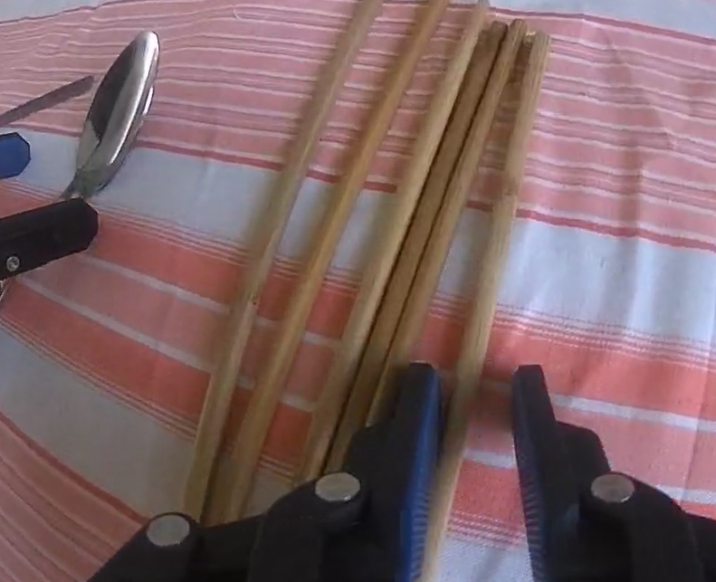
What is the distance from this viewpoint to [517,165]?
0.15 m

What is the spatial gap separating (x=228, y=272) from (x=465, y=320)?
70 millimetres

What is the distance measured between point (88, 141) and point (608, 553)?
20.8 centimetres

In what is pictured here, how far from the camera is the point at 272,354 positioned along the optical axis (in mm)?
142

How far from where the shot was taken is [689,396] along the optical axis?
0.11 meters

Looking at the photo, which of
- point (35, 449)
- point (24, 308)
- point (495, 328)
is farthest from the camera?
point (24, 308)

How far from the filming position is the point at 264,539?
0.07m

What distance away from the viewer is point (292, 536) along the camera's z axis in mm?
74

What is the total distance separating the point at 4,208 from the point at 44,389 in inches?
3.70

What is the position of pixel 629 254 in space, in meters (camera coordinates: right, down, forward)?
(0.069, -0.008, 0.130)

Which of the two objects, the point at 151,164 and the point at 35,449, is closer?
the point at 35,449

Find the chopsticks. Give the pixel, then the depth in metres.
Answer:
[412, 186], 0.151 metres

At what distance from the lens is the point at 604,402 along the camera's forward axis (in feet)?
0.39

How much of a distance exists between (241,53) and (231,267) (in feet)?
0.30

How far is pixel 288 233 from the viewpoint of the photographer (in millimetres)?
159

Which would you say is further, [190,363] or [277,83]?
[277,83]

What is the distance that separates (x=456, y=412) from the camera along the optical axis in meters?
0.13

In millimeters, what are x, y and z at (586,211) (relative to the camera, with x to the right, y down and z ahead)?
(60, -21, 138)
